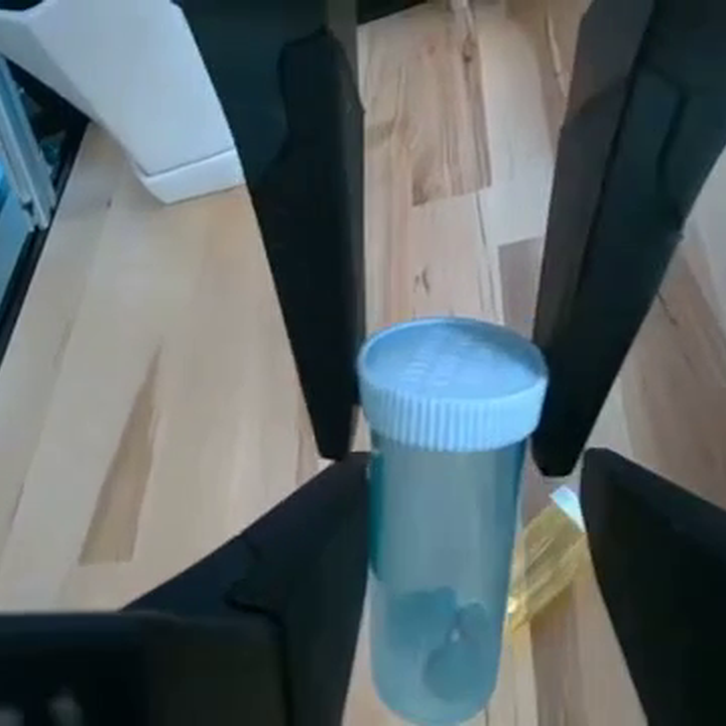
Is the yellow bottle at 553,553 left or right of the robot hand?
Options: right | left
right

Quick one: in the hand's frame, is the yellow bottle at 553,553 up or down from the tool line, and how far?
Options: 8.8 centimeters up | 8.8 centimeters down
8.8 centimeters down

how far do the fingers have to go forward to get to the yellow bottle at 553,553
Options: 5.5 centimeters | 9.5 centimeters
9.5 centimeters

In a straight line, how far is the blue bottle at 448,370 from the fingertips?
2.6 centimeters

